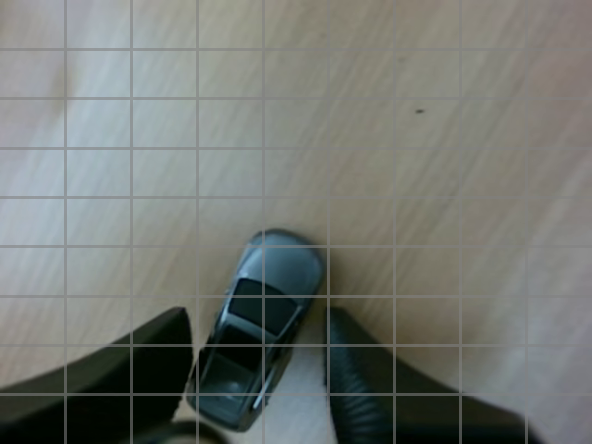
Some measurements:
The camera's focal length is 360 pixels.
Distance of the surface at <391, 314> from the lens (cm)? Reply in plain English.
9.5 centimetres, roughly.
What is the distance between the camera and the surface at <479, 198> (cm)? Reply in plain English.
Estimated at 8.8 centimetres.
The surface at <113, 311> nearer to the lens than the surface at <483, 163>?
no
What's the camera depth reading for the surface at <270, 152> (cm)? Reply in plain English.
Maybe 9.9 centimetres.
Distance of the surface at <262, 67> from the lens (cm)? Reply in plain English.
Roughly 9.8 centimetres.
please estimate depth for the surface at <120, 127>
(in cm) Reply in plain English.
I'd estimate 11.0 centimetres.
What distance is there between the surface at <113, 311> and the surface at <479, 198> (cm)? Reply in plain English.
Just about 11.3 centimetres.
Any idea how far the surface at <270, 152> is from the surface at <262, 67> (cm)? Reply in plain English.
Approximately 2.3 centimetres.
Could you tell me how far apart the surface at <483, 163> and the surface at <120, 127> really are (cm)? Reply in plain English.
About 10.3 centimetres apart.
